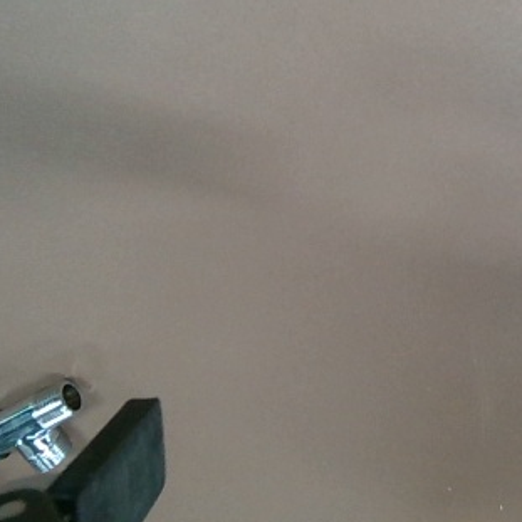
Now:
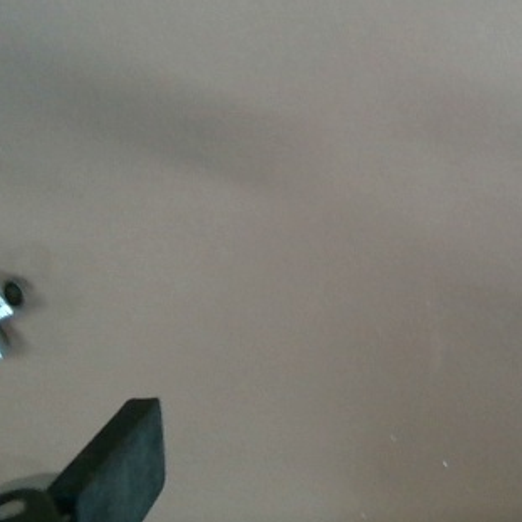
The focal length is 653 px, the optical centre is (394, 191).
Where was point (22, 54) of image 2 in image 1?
[61, 168]
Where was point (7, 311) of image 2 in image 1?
[67, 413]
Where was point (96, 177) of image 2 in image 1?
[143, 276]
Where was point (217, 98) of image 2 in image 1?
[256, 190]
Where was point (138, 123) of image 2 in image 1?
[181, 221]
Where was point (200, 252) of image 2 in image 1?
[251, 336]
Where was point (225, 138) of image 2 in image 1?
[267, 227]
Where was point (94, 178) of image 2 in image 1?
[142, 278]
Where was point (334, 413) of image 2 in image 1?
[392, 472]
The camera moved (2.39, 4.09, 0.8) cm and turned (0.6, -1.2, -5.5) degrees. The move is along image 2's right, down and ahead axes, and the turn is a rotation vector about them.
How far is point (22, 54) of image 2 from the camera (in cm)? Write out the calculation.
Same point in image 1: (61, 168)
Lens distortion: small
With the camera's turn undone = (61, 168) rotated by (-0.6, 1.2, 5.5) degrees = (82, 144)
Shift in y = 144 - 54 = 90 px
Pixels from centre = 144 - 191 = -47 px
Depth = (focal length · move down - pixels from centre · move ahead) / shift = (653 · 4.09 - (-47) · 0.8) / 90 = (2670.77 - (-37.6)) / 90 = 2708.37 / 90 = 30.1 cm
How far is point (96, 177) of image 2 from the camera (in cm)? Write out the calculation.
Same point in image 1: (143, 276)
Lens distortion: small
With the camera's turn undone = (143, 276) rotated by (-0.6, 1.2, 5.5) degrees = (151, 259)
Shift in y = 259 - 177 = 82 px
Pixels from centre = 259 - 191 = 68 px
Depth = (focal length · move down - pixels from centre · move ahead) / shift = (653 · 4.09 - 68 · 0.8) / 82 = (2670.77 - 54.4) / 82 = 2616.37 / 82 = 31.9 cm
